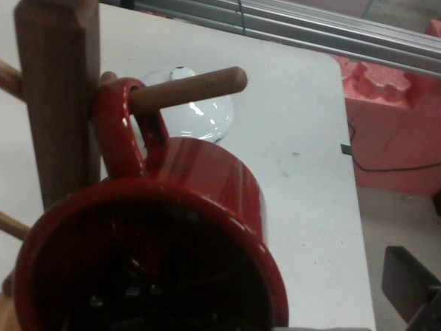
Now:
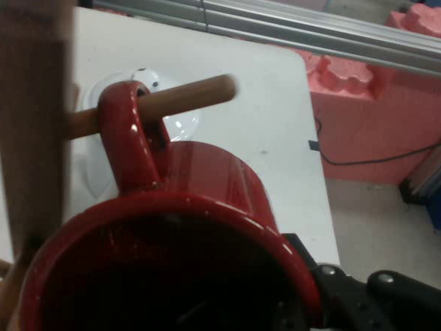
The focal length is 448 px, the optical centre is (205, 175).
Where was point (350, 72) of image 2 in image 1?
[387, 80]
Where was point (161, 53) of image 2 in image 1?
[198, 54]
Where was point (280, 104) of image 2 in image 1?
[314, 108]
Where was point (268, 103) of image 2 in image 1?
[302, 107]
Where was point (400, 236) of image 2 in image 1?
[432, 249]
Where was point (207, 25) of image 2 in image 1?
[244, 29]
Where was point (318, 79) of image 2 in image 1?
[354, 86]
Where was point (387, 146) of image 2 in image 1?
[423, 156]
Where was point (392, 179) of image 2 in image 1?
[426, 191]
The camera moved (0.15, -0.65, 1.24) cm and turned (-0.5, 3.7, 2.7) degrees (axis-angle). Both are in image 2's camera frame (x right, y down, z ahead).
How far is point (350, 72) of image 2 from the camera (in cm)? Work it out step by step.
Same point in image 1: (387, 80)
Lens distortion: small
Without the rotation = (387, 80) rotated by (0.5, -3.7, -2.7) degrees = (350, 71)
Disparity in y = 71 - 72 = -1 px, too small to triangulate
Depth: about 114.6 cm
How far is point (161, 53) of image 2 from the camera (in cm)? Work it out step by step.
Same point in image 1: (198, 54)
Lens distortion: small
Without the rotation = (198, 54) rotated by (0.5, -3.7, -2.7) degrees = (163, 51)
Disparity in x = 163 - 161 = 2 px, too small to triangulate
Depth: about 66.8 cm
